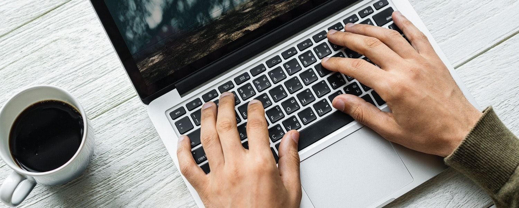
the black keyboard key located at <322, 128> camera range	0.493 m
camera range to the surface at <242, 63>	0.511 m
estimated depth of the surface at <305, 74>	0.502 m
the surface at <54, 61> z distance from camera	0.543 m
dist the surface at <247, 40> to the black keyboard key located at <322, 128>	0.135 m
